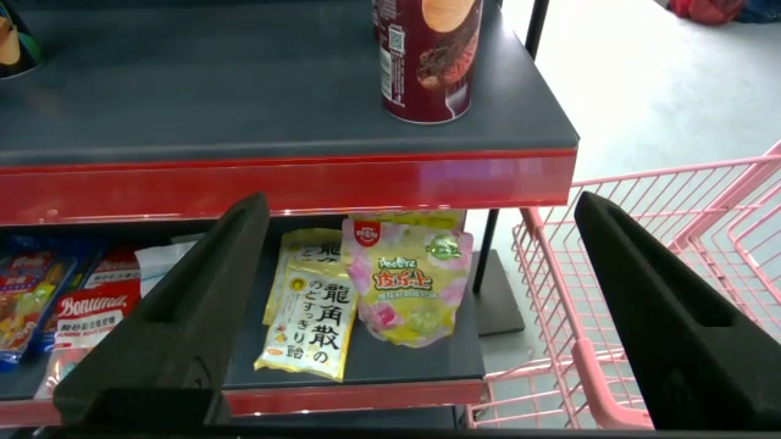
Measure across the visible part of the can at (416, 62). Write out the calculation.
Physical span ≈ 6.2 cm
Edges: (381, 62), (474, 62)
Span in the image = 474 - 381 = 93 px
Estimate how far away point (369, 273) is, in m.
0.562
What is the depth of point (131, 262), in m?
0.682
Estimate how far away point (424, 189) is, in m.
0.278
